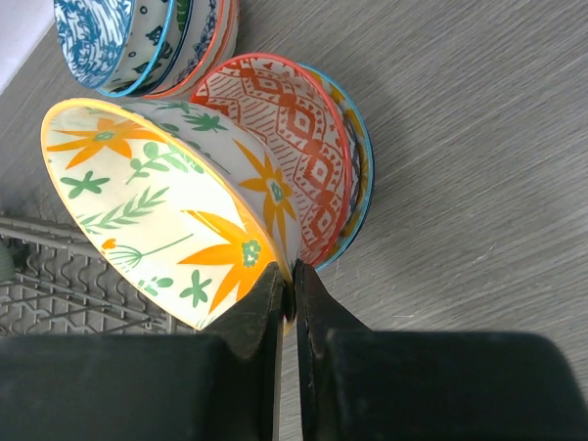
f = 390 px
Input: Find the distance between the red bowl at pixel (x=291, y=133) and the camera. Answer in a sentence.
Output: The estimated depth of the red bowl at pixel (x=291, y=133) from the camera is 9.0 in.
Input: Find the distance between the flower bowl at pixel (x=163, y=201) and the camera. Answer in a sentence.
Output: The estimated depth of the flower bowl at pixel (x=163, y=201) from the camera is 7.6 in.
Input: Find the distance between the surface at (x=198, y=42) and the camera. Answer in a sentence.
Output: The estimated depth of the surface at (x=198, y=42) from the camera is 9.0 in.
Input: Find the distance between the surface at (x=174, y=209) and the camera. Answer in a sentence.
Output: The estimated depth of the surface at (x=174, y=209) from the camera is 7.7 in.
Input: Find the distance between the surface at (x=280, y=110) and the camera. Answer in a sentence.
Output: The estimated depth of the surface at (x=280, y=110) from the camera is 8.9 in.
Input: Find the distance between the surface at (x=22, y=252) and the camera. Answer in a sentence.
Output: The estimated depth of the surface at (x=22, y=252) from the camera is 17.4 in.
